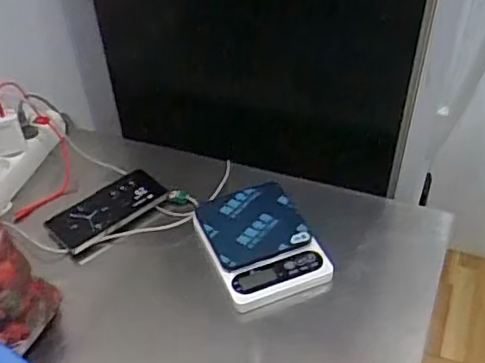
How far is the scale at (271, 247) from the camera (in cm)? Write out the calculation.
Edge pixels: (234, 191), (289, 297)
Actual span ≈ 15.8 cm
Span in the image = √((289 - 234)² + (297 - 191)²) = 119 px
Focal length ≈ 590 px
Depth = focal length · actual span / span in the image = 590 · 15.8 / 119 = 78.3 cm
